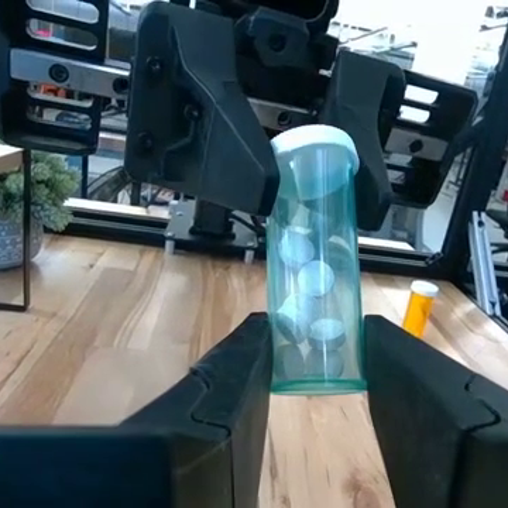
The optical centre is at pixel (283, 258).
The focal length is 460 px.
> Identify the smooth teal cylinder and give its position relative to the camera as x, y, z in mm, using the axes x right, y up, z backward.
7, 8, -113
